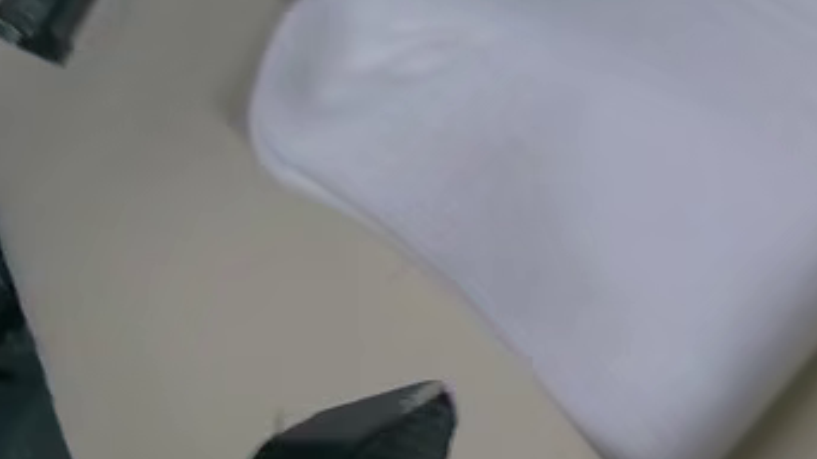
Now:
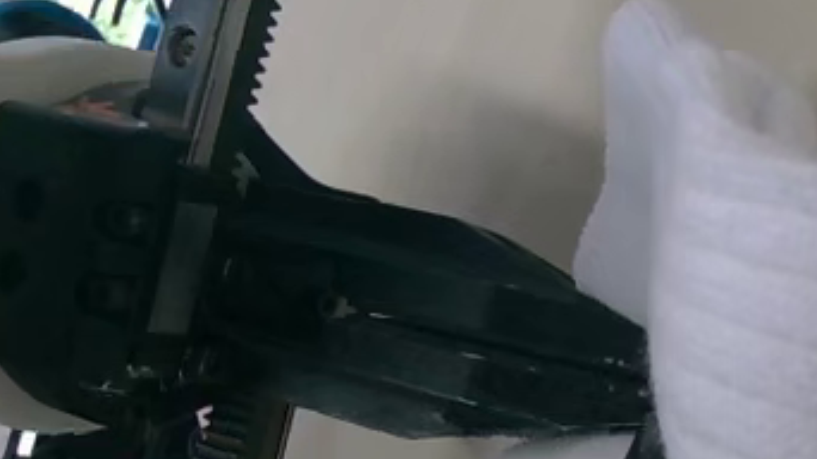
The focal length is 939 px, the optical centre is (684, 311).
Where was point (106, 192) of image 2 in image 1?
out of view
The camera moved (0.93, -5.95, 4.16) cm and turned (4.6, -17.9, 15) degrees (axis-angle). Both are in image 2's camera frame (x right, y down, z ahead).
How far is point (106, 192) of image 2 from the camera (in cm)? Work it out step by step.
In image 1: out of view, so can't triangulate
Depth ≈ 12.4 cm
